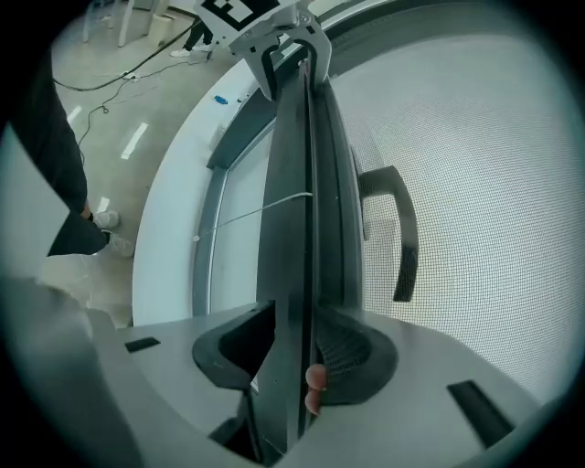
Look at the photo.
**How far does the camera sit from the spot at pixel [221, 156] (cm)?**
About 59.8 centimeters.

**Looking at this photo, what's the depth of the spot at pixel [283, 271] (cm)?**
About 13.1 centimeters.

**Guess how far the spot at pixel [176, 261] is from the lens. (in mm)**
About 538 millimeters.

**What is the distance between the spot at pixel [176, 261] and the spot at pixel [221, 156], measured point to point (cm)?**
About 56.5 centimeters.

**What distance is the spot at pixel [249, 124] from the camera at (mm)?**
About 444 millimeters.

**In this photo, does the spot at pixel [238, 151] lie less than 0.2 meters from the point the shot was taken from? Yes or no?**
No.

